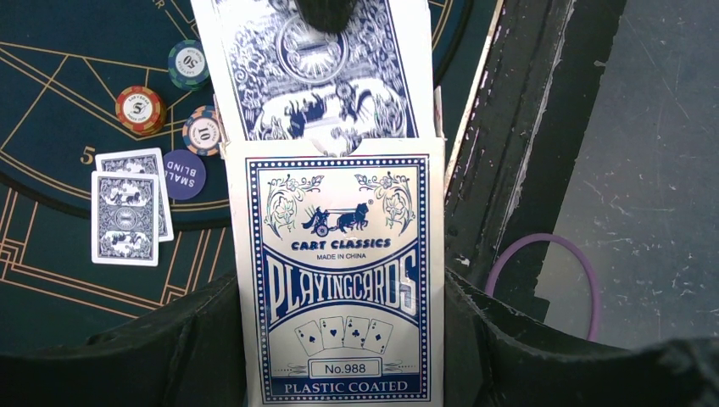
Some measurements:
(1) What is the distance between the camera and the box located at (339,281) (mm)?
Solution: 110 mm
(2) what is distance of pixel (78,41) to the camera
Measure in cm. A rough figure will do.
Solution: 34 cm
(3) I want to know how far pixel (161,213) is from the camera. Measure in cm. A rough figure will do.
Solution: 34 cm
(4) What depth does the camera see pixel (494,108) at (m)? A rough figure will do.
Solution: 0.35 m
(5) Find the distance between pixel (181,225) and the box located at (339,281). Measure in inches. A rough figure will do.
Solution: 11 in
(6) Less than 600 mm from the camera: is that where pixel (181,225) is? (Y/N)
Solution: Y
